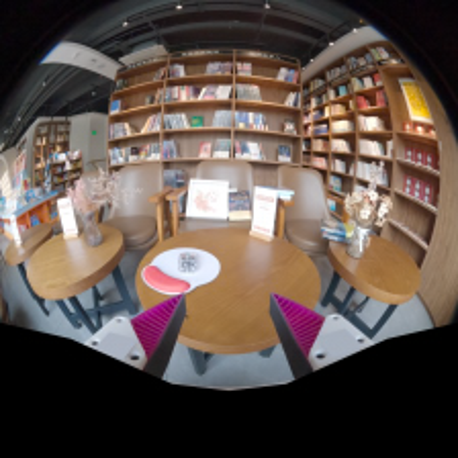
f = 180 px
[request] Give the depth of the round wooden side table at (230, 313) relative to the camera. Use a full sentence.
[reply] The camera sees the round wooden side table at (230, 313) at a depth of 0.398 m.
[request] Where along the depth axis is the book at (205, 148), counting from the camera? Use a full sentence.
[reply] The z-distance from the camera to the book at (205, 148) is 2.250 m.
